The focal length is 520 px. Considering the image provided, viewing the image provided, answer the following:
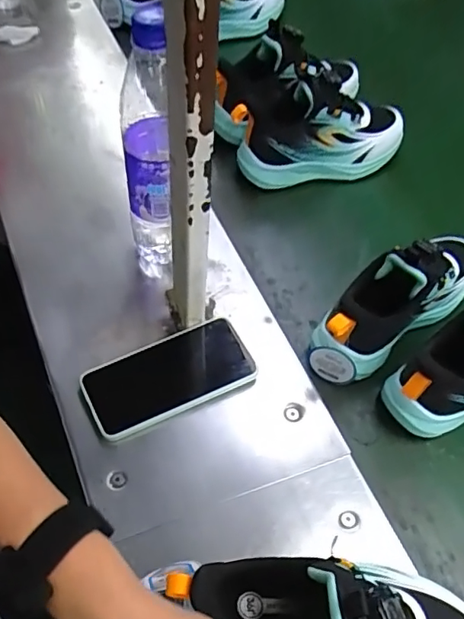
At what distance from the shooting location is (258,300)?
1.867ft

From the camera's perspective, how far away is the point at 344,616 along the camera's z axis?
0.866 feet

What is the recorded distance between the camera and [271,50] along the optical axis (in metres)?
0.688

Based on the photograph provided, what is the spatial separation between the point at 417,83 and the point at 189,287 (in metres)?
0.508

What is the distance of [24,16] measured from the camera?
34.07 inches

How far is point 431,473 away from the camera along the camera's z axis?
1.583ft

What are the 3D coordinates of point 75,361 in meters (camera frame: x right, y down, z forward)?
(-0.156, 0.054, 0.500)

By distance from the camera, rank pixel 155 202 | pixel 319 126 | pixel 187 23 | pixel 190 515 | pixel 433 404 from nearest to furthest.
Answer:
pixel 187 23, pixel 190 515, pixel 433 404, pixel 155 202, pixel 319 126

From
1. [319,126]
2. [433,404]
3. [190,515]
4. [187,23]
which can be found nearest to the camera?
[187,23]

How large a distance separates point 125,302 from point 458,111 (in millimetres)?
536

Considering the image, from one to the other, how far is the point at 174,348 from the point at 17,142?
413 mm

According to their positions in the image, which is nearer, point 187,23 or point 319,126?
point 187,23

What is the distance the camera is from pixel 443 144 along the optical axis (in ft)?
2.519

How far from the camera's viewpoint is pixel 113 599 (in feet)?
0.746

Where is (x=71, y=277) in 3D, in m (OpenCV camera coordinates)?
(-0.180, -0.030, 0.578)

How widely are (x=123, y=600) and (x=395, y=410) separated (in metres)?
0.333

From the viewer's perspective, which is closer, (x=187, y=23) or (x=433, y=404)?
(x=187, y=23)

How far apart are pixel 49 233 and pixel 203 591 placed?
458 mm

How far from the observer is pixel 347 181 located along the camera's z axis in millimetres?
712

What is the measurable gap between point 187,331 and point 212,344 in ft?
0.094

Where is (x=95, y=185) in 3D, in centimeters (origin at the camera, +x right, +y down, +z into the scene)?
(-16.9, -14.2, 66.2)

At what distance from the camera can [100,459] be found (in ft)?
1.469
